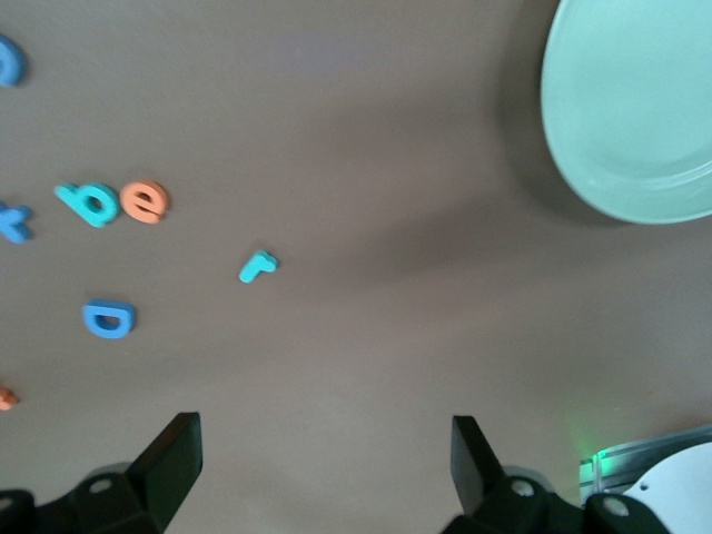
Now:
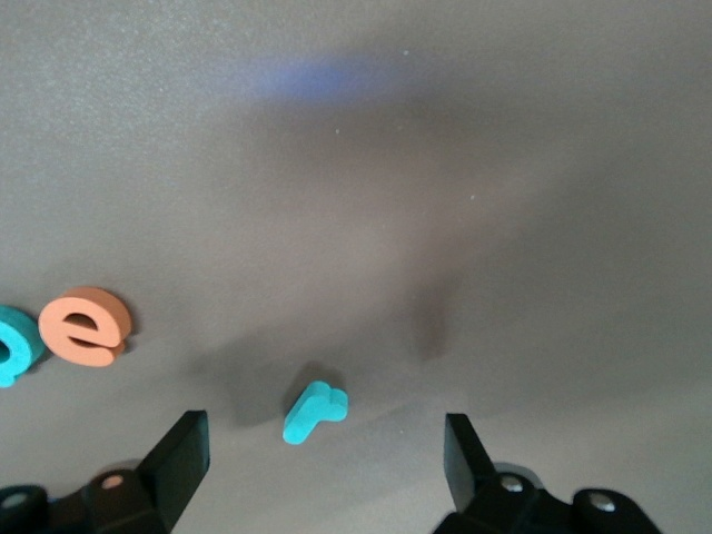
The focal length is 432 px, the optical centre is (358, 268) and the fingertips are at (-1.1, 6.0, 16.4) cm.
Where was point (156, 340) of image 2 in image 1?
[180, 214]
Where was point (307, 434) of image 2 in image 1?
[252, 277]
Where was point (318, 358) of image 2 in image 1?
[263, 237]
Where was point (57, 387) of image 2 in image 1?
[121, 232]
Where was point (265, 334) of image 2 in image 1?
[237, 219]
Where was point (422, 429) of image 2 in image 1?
[322, 288]
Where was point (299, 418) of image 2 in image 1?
[249, 267]
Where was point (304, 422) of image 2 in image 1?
[251, 270]
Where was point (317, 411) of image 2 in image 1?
[259, 264]
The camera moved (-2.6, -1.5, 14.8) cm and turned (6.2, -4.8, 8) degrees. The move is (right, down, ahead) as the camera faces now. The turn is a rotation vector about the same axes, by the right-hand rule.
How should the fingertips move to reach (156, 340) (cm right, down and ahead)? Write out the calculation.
In image 1: (180, 214)
Lens distortion: small
With the camera's turn undone = (180, 214) rotated by (-6.2, 4.8, -8) degrees = (219, 284)
Parallax in x = 219 - 156 = 63 px
Pixels from centre = 219 - 358 = -139 px
Depth = (focal length · move right - pixels from centre · move ahead) / parallax = (432 · (-2.6) - (-139) · 14.8) / 63 = (-1123.2 - (-2057.2)) / 63 = 934 / 63 = 14.8 cm
Right of the camera = (x - centre x) · depth / focal length = (156 - 358) · 14.8 / 432 = -6.9 cm
Down from the camera = (y - centre y) · depth / focal length = (340 - 268) · 14.8 / 432 = 2.5 cm
From the fingertips = (right, down, depth) - fingertips = (-6.9, 2.5, 14.8) - (-1.1, 6.0, 16.4) = (-5.8, -3.5, -1.6) cm
Between the fingers? no
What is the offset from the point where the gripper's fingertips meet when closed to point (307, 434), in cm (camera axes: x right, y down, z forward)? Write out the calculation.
In image 1: (252, 277)
Lens distortion: small
With the camera's turn undone = (252, 277) rotated by (-6.2, 4.8, -8) degrees = (294, 336)
Parallax in y = 336 - 434 = -98 px
Pixels from centre = 336 - 268 = 68 px
Depth = (focal length · move down - pixels from centre · move ahead) / parallax = (432 · (-1.5) - 68 · 14.8) / (-98) = (-648 - 1006.4) / (-98) = -1654.4 / (-98) = 16.9 cm
Right of the camera = (x - centre x) · depth / focal length = (307 - 358) · 16.9 / 432 = -2.0 cm
Down from the camera = (y - centre y) · depth / focal length = (434 - 268) · 16.9 / 432 = 6.5 cm
From the fingertips = (right, down, depth) - fingertips = (-2.0, 6.5, 16.9) - (-1.1, 6.0, 16.4) = (-0.9, 0.5, 0.5) cm
Between the fingers? yes
